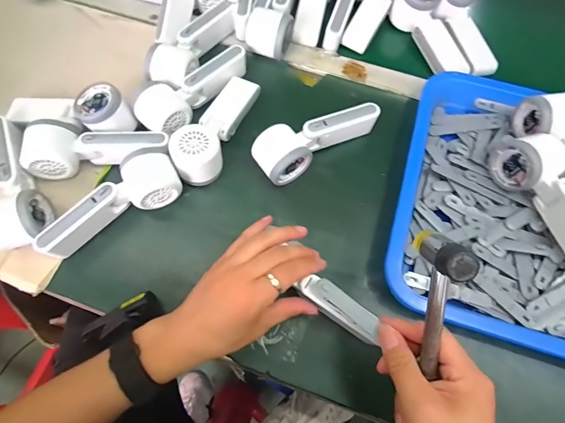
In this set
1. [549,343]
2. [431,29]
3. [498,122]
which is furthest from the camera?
[431,29]

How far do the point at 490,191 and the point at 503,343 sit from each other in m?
0.171

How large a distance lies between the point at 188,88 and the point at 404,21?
35.3cm

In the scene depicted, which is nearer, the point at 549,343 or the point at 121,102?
the point at 549,343

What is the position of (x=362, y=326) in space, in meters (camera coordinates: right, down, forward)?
(0.080, 0.115, 0.335)

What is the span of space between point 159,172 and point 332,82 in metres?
0.282

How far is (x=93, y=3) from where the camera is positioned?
561mm

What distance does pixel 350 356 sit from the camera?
358mm

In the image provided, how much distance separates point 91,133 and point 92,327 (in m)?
0.226

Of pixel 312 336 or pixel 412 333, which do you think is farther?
pixel 312 336

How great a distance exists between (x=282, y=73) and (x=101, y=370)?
0.428 metres

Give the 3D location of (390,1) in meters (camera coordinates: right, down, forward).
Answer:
(0.169, -0.329, 0.530)

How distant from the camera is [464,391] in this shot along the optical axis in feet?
0.803

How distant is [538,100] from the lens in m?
0.405

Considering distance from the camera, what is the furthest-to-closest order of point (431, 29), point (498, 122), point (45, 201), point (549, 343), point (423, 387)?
point (431, 29)
point (498, 122)
point (45, 201)
point (549, 343)
point (423, 387)

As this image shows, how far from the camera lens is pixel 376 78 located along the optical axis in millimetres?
496

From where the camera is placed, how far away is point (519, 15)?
1214 millimetres

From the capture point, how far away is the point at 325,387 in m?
0.350

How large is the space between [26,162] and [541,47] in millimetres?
1588

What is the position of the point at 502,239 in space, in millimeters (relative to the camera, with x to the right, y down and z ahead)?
(249, 31, 384)

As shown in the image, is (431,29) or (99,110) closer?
(99,110)

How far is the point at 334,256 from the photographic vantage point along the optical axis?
40.1 cm

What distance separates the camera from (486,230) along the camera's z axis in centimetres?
38.6
